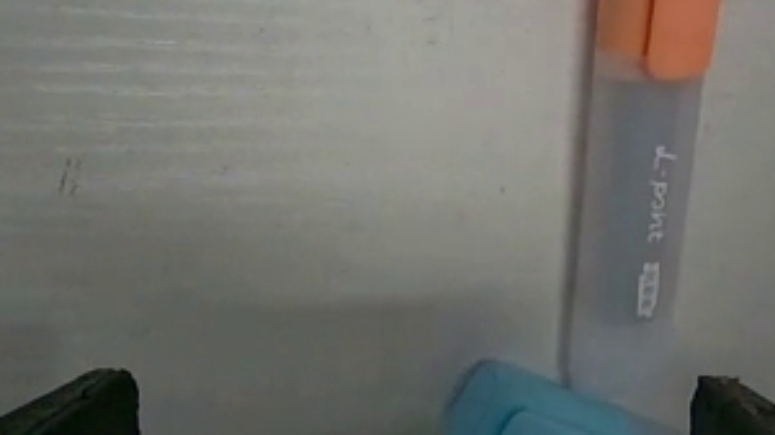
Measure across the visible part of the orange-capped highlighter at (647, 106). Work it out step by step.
Real size ≈ 2.1 cm
Edges: (590, 102), (695, 111)
Apparent size = √((695 − 590)² + (111 − 102)²) = 105 px
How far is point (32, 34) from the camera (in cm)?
15.7
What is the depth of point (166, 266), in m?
0.181
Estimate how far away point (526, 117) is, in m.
0.201
